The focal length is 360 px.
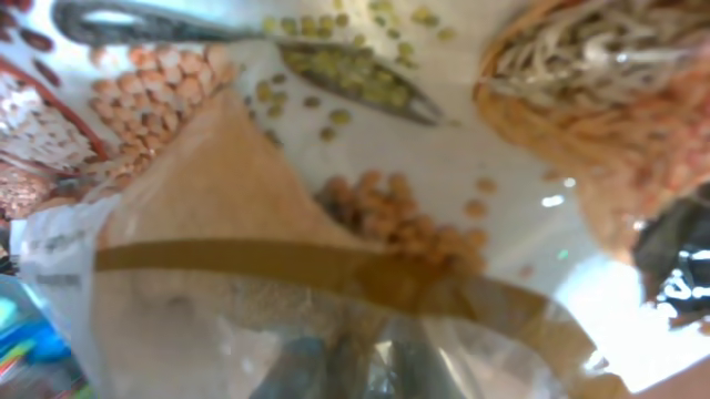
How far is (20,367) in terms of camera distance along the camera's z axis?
394 mm

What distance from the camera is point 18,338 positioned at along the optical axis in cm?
40.5

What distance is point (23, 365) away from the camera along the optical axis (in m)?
0.395

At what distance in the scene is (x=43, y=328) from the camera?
0.417 meters

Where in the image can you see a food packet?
(277, 222)

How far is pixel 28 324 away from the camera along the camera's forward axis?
0.415 metres

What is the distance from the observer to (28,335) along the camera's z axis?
1.343 ft
